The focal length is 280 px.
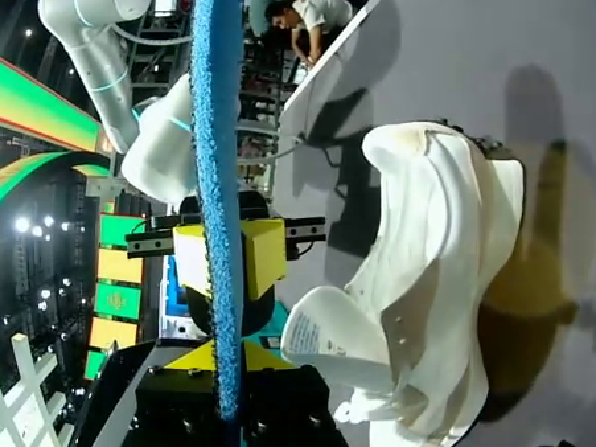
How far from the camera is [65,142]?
388.0cm

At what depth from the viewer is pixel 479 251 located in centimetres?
15.2

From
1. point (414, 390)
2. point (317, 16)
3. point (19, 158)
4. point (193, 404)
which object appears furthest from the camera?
point (19, 158)

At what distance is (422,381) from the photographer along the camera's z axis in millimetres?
144

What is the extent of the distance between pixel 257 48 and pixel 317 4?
104.9 centimetres

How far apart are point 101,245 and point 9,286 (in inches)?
105.58

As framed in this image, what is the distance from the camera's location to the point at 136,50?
6.103ft

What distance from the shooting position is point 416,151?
15.1 cm

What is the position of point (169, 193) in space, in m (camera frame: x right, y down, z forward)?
(-0.155, -0.038, 0.316)

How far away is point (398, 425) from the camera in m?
0.157

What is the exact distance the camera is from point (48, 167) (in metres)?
3.484

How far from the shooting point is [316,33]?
1535mm

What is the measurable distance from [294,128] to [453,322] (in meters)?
0.758

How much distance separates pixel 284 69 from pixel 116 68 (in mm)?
2368

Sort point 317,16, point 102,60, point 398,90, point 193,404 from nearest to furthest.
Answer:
point 193,404
point 398,90
point 102,60
point 317,16

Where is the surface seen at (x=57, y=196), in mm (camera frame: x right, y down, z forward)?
(-4942, -672, 4237)

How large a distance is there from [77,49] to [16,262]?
5.539 metres

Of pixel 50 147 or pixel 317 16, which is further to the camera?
pixel 50 147

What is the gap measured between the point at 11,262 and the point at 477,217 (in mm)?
5876

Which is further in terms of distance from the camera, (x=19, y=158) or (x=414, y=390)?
(x=19, y=158)

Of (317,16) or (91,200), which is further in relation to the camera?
(91,200)

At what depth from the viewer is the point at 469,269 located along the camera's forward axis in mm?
147

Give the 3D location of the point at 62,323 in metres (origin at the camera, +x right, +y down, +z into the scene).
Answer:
(-5.294, 2.285, 4.423)
